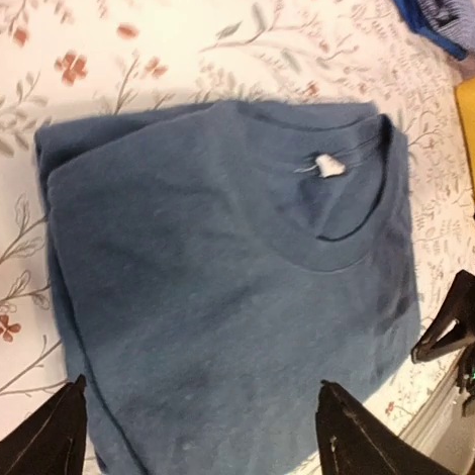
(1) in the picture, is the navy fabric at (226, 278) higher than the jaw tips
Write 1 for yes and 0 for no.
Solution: 1
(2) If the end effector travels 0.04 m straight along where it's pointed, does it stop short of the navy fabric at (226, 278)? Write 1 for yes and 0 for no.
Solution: 1
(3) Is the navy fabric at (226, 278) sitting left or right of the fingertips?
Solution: right
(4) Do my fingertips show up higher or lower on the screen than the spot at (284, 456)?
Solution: higher
